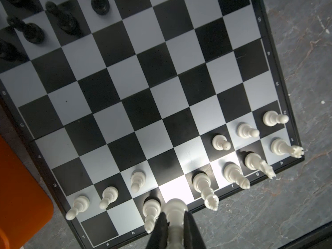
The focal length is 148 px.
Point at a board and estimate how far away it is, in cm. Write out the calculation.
Pixel: (149, 95)
Endpoints: (21, 136), (267, 22)
Apparent size = √((267 - 21)² + (136 - 22)²) = 271 px
Actual size ≈ 27.5 cm
Depth = focal length × actual size / apparent size = 148 × 27.5 / 271 = 15.0 cm
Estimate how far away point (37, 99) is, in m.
0.15
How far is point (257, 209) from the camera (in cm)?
20.0
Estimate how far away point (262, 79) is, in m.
0.16
